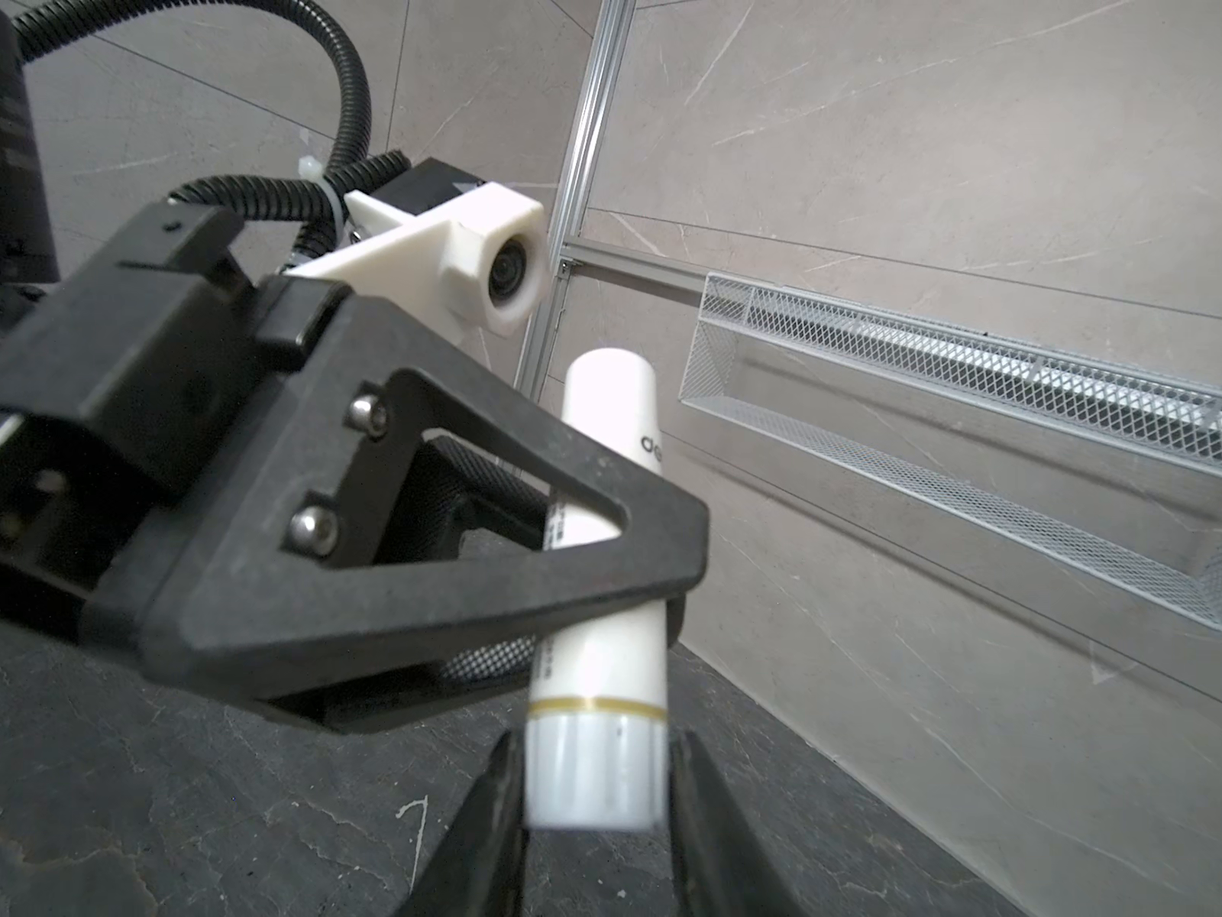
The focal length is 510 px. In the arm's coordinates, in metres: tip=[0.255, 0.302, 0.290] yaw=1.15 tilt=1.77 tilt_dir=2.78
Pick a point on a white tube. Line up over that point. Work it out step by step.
White tube: at (598, 635)
Where the gripper would land: (595, 752)
Error right in the image: about -0.006 m
Error up in the image: about -0.001 m
Image right, in the arm's axes = (cos(yaw), sin(yaw)) = (cos(1.15), sin(1.15)) = (0.408, 0.913)
Image up, in the arm's axes = (-sin(yaw), cos(yaw)) = (-0.913, 0.408)
Move = error right * image right + error up * image up = -0.006 * (0.408, 0.913) + (-0.001) * (-0.913, 0.408) = (-0.002, -0.006) m
Goal = tip + move = (0.255, 0.302) + (-0.002, -0.006) = (0.253, 0.296) m
Length of the move = sqrt((-0.002)^2 + (-0.006)^2) = 0.006 m
Lined up already (within 0.02 m)? 0.006 < 0.02, so yes
